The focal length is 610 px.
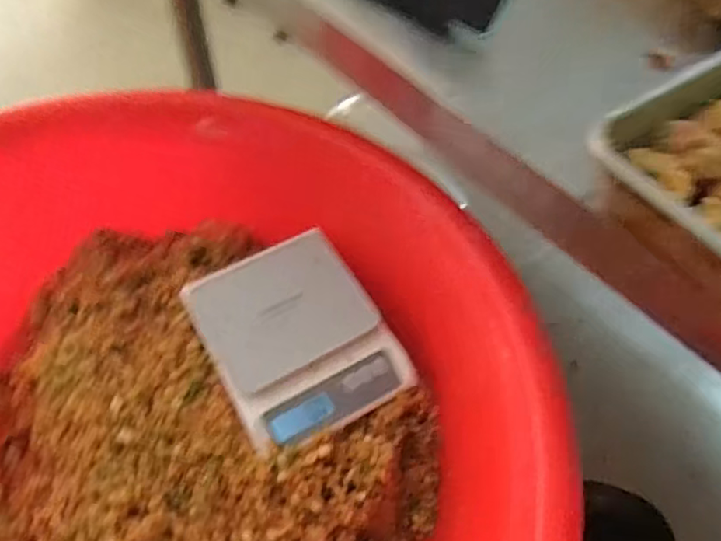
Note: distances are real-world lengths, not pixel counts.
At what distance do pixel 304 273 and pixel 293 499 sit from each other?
0.198 m

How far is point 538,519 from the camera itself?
1.256 feet

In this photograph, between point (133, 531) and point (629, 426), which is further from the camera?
point (629, 426)

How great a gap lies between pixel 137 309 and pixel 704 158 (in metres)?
0.488

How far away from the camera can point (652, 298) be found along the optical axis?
1.231 feet

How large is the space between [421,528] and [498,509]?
0.134 m

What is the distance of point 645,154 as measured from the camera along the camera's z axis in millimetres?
346

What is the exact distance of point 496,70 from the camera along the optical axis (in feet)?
1.582

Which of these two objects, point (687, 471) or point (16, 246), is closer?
point (16, 246)

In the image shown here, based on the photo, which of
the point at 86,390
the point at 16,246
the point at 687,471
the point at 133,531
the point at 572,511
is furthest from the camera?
the point at 687,471

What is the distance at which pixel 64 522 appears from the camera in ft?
1.584

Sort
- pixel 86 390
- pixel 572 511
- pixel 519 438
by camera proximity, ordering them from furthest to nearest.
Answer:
pixel 86 390 > pixel 519 438 > pixel 572 511

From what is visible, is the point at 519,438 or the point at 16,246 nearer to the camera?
the point at 519,438

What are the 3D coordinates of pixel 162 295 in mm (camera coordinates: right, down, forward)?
(-194, 25, 600)

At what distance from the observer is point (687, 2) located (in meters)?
0.508

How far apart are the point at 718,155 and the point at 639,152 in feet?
0.156

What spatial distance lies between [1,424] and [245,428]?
0.851 ft

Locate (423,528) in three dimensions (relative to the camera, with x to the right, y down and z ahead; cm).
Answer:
(5.5, 22.4, 53.3)

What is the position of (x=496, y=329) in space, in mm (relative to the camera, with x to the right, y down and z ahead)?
(104, 45, 468)

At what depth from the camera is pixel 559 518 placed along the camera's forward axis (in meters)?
0.380

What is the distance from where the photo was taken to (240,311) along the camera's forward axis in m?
0.550

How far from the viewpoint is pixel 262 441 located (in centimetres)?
50.6

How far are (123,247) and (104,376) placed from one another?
0.151m
